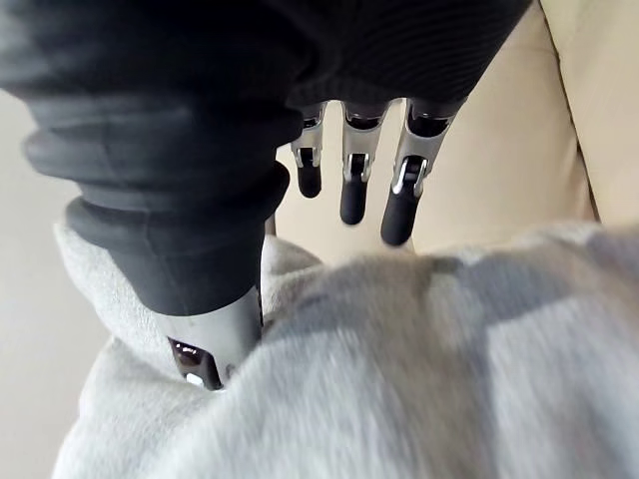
Can you tell how far point (527, 463) is from the camera? Report lengths in cm. Answer: 6.4
Can you tell how far point (407, 87) is from the camera? Report lengths in cm. Answer: 6.1
Can you tell how far point (476, 341) is from the camera? Report lengths in cm. Answer: 7.3
Can you tell how far point (84, 288) is from the camera? Report lengths in cm. Answer: 11.1
Can you tell how far point (460, 385) is from the camera? Report lengths in cm. Answer: 6.8
Can you tell how far point (605, 248) is from the camera? Report lengths in cm. Answer: 9.6
does point (568, 304) exceed 4cm in distance from the camera
Answer yes or no. Answer: yes
Estimate the real-world distance between point (527, 463) and point (460, 385). Report lengths in cm. Answer: 2.0
